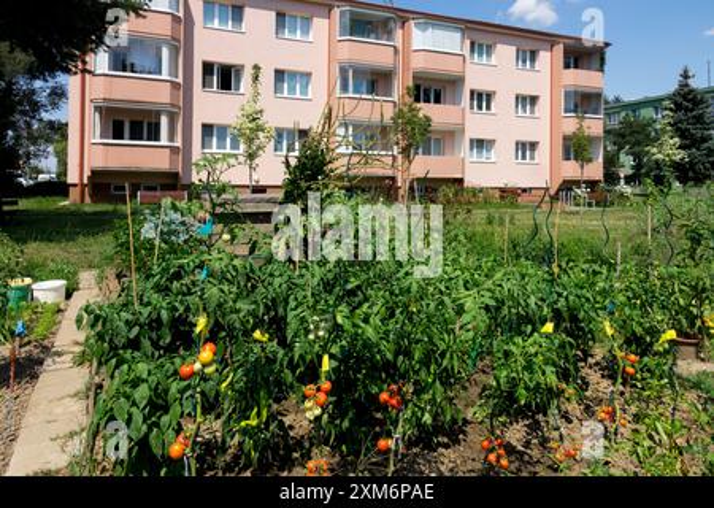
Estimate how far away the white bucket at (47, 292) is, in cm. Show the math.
Edge pixels: (32, 291), (66, 291)
Physical size ≈ 38.4 cm
Size in pixels = 66 - 32 = 34 px
Focal length ≈ 590 px
Depth = focal length * physical size / size in pixels = 590 * 38.4 / 34 = 666.4 cm
